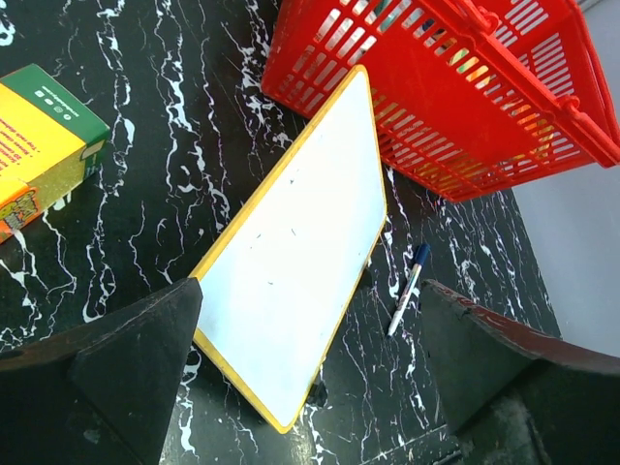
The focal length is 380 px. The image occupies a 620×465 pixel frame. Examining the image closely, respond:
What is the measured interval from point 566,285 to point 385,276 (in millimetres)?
500

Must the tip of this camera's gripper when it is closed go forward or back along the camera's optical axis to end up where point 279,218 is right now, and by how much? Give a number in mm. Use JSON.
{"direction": "forward", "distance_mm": 124}

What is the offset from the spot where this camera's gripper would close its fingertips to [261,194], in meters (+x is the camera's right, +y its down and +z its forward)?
(-0.031, -0.047, 0.102)

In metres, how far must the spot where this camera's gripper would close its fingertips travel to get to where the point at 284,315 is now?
0.160

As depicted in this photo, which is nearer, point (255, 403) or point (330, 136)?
point (255, 403)

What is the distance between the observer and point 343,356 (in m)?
0.427

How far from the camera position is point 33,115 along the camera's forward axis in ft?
0.838

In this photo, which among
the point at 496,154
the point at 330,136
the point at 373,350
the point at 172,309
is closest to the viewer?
the point at 172,309

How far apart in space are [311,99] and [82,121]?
0.883ft

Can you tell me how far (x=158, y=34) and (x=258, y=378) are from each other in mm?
386

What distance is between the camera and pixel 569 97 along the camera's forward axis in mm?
390

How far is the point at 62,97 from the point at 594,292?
2.934ft

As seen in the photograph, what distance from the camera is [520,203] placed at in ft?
2.670

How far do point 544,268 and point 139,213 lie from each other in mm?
774

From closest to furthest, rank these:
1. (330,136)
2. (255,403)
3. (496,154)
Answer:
(255,403)
(330,136)
(496,154)

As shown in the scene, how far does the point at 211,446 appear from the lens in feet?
1.052

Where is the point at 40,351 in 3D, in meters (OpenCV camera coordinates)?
(-0.053, 0.023, 0.074)

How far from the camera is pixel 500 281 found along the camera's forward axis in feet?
2.183

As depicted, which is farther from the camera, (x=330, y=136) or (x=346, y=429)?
(x=346, y=429)

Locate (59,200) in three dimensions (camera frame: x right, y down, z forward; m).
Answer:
(-0.211, -0.030, 0.314)

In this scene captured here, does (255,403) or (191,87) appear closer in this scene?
(255,403)

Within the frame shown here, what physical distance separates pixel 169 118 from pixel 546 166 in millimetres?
480

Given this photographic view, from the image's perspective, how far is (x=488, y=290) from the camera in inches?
24.98

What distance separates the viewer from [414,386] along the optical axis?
0.472 m

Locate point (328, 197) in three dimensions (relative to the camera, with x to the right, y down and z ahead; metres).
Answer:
(0.016, -0.035, 0.341)

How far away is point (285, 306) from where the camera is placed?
30.0 centimetres

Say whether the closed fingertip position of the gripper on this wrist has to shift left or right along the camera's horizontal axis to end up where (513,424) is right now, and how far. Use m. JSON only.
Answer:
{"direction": "right", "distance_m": 0.044}
